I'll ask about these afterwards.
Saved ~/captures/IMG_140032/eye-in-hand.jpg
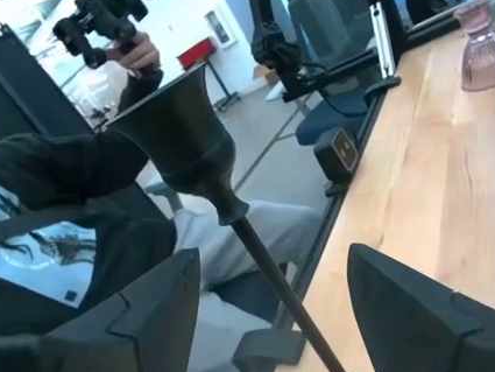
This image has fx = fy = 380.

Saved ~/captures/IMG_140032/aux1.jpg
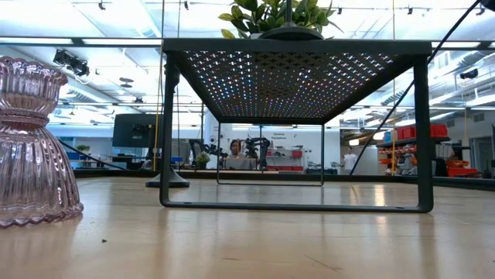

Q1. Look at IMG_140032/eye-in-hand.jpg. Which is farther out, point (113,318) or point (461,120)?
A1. Point (461,120)

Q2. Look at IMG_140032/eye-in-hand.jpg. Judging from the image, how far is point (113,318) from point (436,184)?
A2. Around 329 mm

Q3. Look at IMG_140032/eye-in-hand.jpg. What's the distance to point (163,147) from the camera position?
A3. Around 84 mm

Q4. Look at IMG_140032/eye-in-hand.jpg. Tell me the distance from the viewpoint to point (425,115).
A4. Around 443 mm

